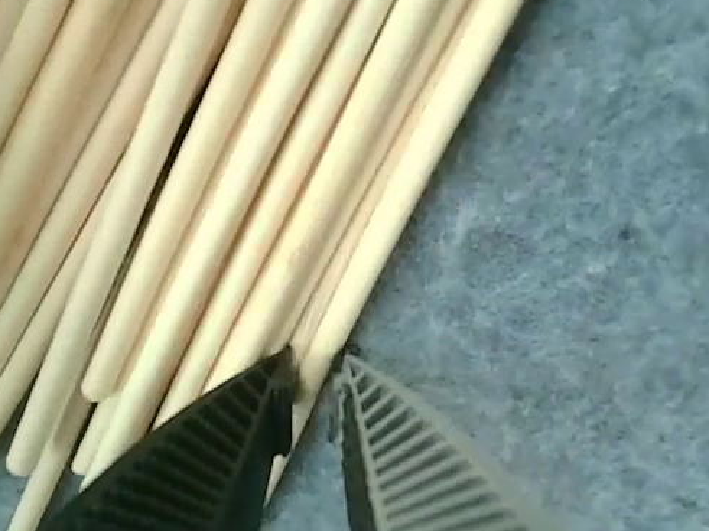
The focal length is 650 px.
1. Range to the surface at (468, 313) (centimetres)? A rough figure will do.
12 cm
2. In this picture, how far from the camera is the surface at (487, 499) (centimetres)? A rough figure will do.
9 cm
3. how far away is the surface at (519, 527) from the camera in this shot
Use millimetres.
85 mm
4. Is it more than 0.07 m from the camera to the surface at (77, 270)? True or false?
true
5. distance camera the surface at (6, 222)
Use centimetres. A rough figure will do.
11 cm
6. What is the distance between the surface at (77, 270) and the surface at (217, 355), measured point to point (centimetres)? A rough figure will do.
3 cm
